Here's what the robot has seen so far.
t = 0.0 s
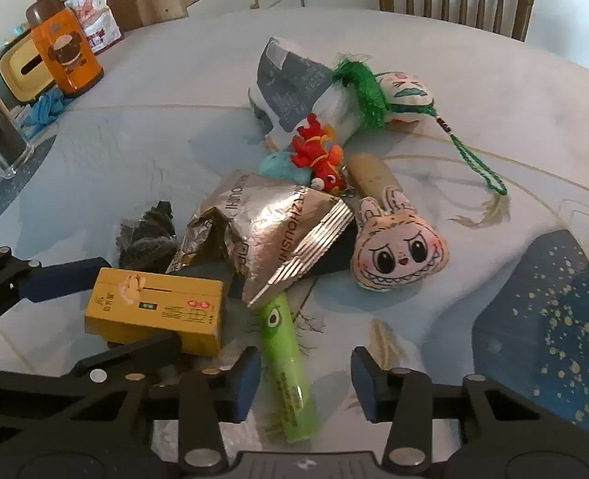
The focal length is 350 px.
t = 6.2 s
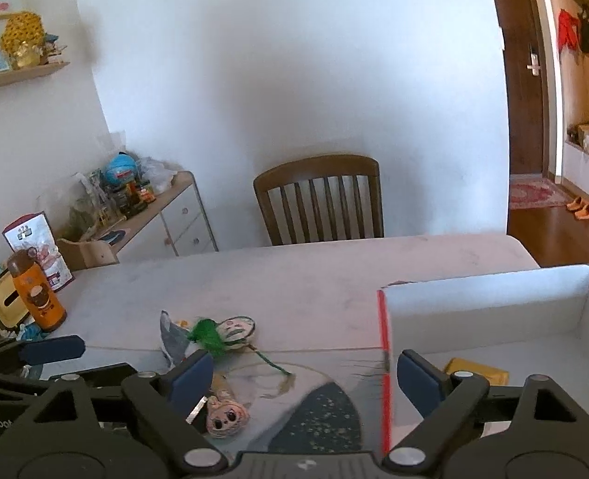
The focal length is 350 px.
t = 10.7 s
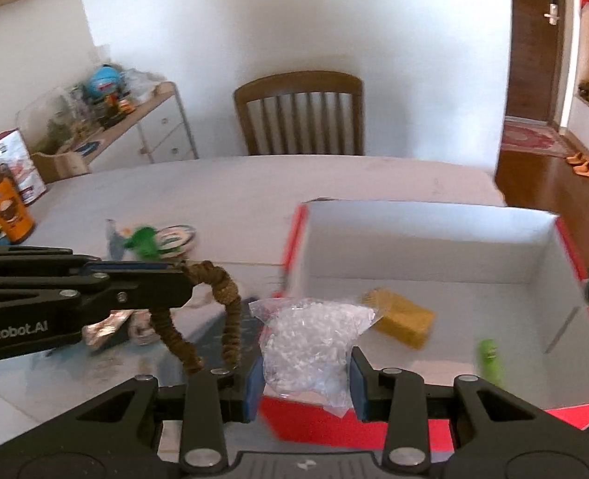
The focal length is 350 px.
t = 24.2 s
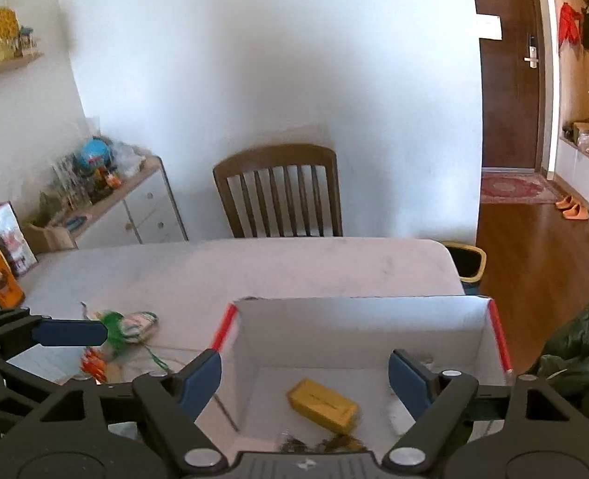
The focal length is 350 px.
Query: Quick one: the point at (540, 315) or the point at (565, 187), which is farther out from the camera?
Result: point at (565, 187)
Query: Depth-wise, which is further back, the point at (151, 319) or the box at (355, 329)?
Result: point at (151, 319)
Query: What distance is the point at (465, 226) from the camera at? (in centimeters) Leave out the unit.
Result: 131.5
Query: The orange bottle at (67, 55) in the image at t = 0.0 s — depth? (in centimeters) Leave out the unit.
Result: 40.3
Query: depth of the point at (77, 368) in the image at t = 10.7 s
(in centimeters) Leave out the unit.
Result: 36.3
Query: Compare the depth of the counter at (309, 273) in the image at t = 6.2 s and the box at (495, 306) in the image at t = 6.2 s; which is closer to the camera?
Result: box
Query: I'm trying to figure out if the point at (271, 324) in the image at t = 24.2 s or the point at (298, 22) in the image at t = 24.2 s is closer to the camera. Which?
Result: point at (271, 324) in the image at t = 24.2 s
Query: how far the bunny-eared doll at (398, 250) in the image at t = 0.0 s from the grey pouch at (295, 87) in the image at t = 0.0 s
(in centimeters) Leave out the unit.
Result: 14.5
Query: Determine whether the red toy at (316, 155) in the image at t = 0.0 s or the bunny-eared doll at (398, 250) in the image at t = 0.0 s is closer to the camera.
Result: bunny-eared doll
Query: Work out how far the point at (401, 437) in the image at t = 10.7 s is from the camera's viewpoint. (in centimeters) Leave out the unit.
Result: 6.0
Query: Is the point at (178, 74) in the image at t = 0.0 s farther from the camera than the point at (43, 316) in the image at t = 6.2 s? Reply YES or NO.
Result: NO
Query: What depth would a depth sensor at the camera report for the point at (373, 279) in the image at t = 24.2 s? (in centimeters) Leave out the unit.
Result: 53.2
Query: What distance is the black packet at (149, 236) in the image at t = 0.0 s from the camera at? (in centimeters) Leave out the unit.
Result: 20.6
